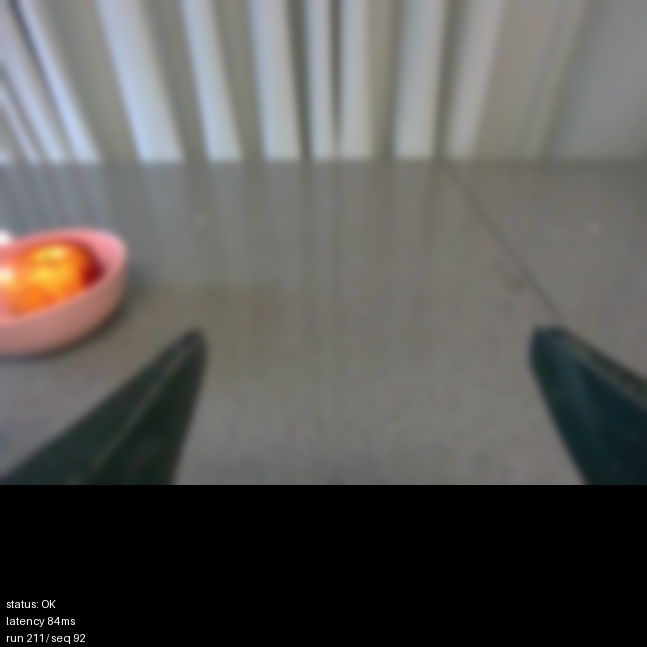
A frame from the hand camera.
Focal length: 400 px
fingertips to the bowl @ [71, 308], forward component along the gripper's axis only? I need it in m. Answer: 0.147 m
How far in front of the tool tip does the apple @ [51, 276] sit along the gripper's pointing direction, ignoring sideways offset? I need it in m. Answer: 0.172 m
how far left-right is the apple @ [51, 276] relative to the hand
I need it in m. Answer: left 0.214 m
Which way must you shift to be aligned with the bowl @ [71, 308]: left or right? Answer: left
